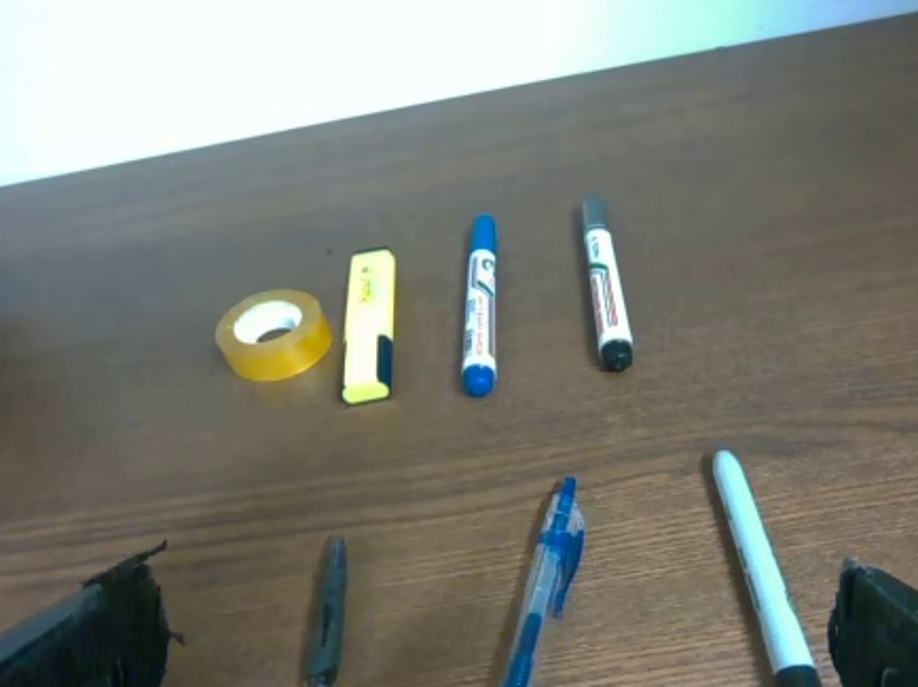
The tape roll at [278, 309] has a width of 0.052 meters.
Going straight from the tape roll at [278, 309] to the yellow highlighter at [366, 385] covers 0.084 meters.
